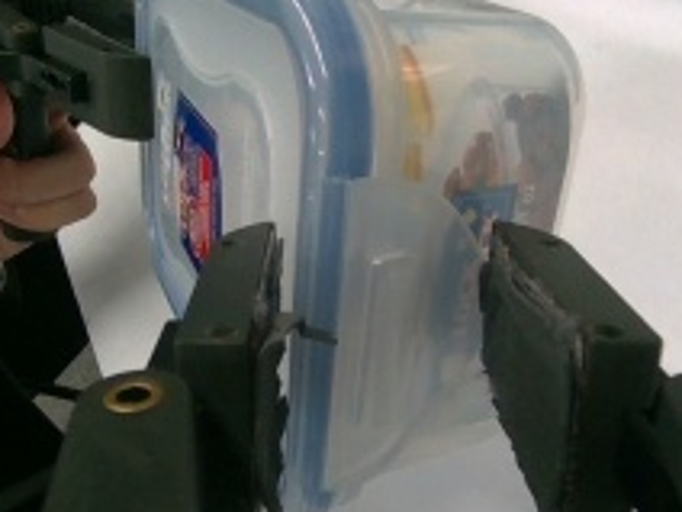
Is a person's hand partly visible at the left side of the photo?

Yes, part of a hand is visible at the left.

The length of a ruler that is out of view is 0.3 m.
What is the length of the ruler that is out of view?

The ruler is 0.3 m long.

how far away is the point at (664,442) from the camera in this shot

7.0 cm.

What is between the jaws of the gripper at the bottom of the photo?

A side flap of the clear plastic container is between the jaws.

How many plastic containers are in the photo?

One container.

